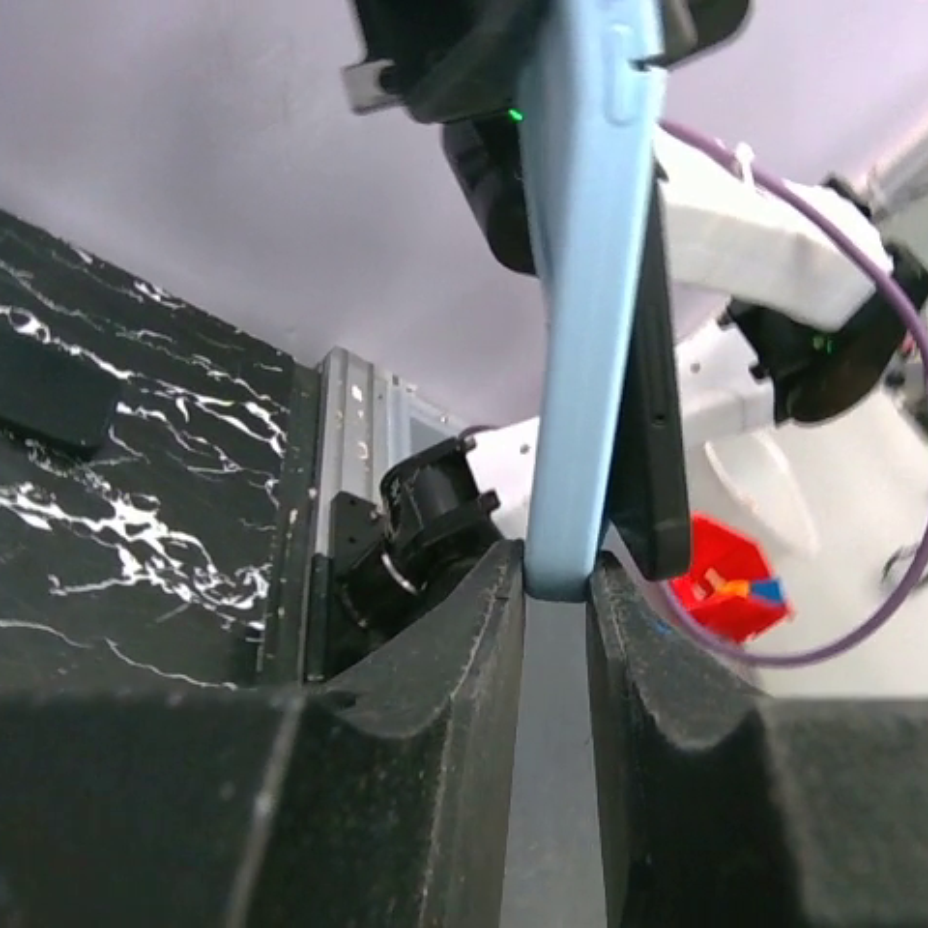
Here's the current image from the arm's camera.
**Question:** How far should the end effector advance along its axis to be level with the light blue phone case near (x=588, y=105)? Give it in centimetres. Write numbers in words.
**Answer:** Two centimetres.

